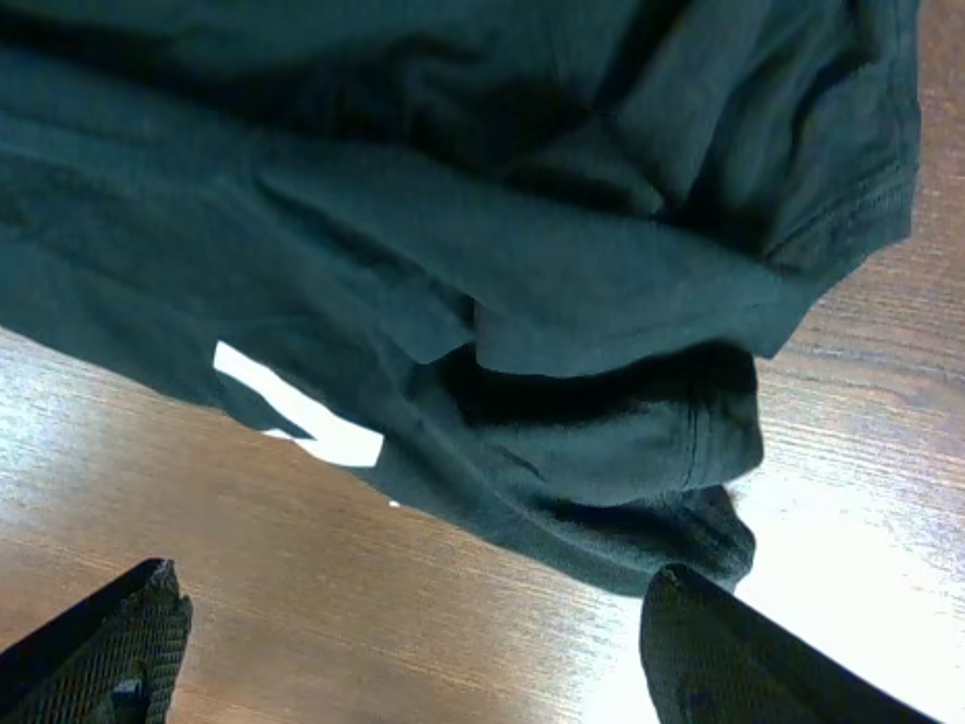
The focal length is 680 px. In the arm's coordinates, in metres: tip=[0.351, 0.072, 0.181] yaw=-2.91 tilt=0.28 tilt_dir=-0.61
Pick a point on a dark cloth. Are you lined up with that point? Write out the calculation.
Dark cloth: pixel (504, 194)
Spot straight below the gripper: (490, 365)
Gap right in the picture: about 0.004 m
Gap up in the picture: about 0.056 m
Picture right, in the arm's axes = (cos(yaw), sin(yaw)) = (cos(-2.91), sin(-2.91)) = (-0.973, -0.230)
Picture up, in the arm's axes = (-sin(yaw), cos(yaw)) = (0.230, -0.973)
Move = gap right * picture right + gap up * picture up = 0.004 * (-0.973, -0.230) + 0.056 * (0.230, -0.973) = (0.009, -0.055) m
Goal = tip + move = (0.351, 0.072) + (0.009, -0.055) = (0.360, 0.017) m
Distance to move = sqrt(0.009^2 + (-0.055)^2) = 0.056 m
Lined up (within 0.02 m)? 0.056 >= 0.02, so no
